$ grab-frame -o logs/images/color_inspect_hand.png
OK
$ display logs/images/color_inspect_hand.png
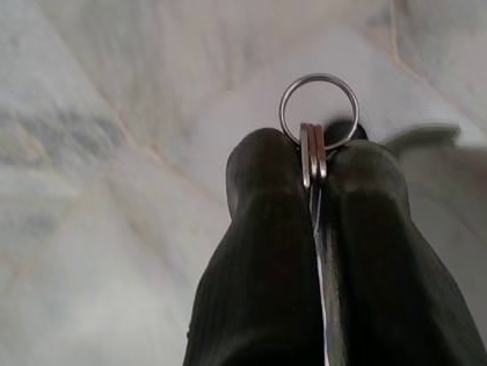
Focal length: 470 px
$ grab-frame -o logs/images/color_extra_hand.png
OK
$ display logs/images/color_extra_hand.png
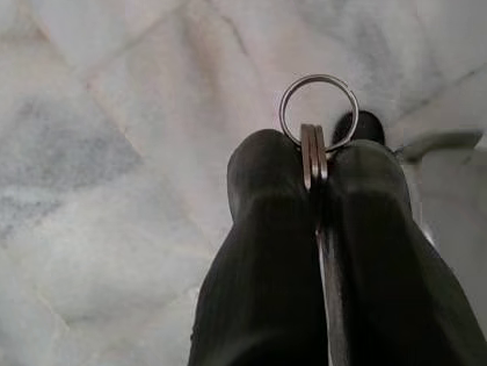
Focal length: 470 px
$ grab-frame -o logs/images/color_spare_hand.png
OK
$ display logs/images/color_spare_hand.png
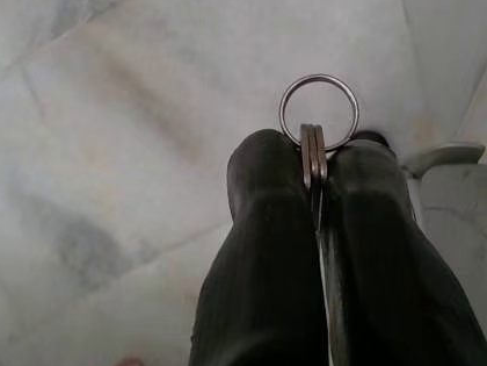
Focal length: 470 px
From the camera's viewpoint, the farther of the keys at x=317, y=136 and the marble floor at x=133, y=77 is the marble floor.
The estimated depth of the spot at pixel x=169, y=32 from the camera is six hundred fifteen millimetres.
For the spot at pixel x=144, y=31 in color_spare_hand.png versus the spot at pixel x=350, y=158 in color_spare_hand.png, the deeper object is the spot at pixel x=144, y=31 in color_spare_hand.png.
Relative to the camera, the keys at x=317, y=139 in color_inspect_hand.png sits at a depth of ninety-three millimetres.
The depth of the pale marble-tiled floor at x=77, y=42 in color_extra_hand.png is six hundred thirty millimetres.
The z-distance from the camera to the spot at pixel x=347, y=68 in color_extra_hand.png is five hundred ninety-three millimetres.
